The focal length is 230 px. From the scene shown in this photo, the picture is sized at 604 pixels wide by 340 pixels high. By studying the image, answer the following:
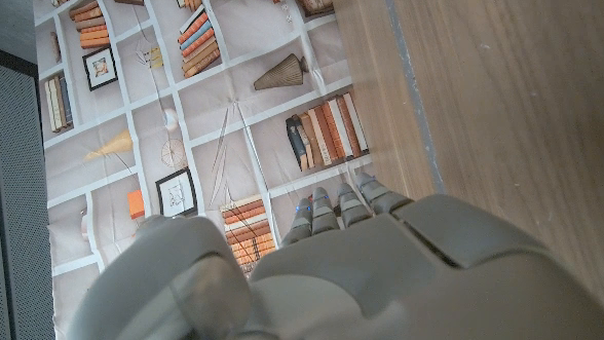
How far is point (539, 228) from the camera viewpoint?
14.2 cm

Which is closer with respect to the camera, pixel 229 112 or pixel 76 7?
pixel 229 112

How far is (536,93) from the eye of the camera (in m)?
0.126

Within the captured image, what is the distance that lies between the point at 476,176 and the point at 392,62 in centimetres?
16.5

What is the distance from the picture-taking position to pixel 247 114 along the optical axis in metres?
0.549

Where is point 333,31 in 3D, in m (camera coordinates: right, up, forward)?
(0.072, 0.298, 0.543)

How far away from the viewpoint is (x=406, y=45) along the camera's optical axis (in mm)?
248

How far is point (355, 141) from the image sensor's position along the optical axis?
0.514m

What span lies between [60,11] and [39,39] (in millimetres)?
99

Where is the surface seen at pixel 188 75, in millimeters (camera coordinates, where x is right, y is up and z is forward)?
(-294, 224, 579)

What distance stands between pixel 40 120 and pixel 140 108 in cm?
110.4

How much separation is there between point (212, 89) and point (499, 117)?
0.566 meters

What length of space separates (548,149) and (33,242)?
5.277ft

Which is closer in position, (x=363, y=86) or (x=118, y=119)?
(x=363, y=86)

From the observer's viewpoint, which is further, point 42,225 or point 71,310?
point 42,225

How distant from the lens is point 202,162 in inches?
21.50

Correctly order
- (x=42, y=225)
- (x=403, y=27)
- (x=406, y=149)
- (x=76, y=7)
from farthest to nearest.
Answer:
(x=42, y=225) → (x=76, y=7) → (x=406, y=149) → (x=403, y=27)

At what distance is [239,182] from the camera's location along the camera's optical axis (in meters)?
0.529

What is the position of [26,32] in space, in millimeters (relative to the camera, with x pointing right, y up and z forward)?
(-1328, 609, 1040)

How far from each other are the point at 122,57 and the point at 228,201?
48.9 cm

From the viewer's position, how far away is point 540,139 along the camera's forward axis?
5.10 inches

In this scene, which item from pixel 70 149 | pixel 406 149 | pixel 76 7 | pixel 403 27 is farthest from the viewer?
pixel 76 7

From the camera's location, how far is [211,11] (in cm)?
58.5
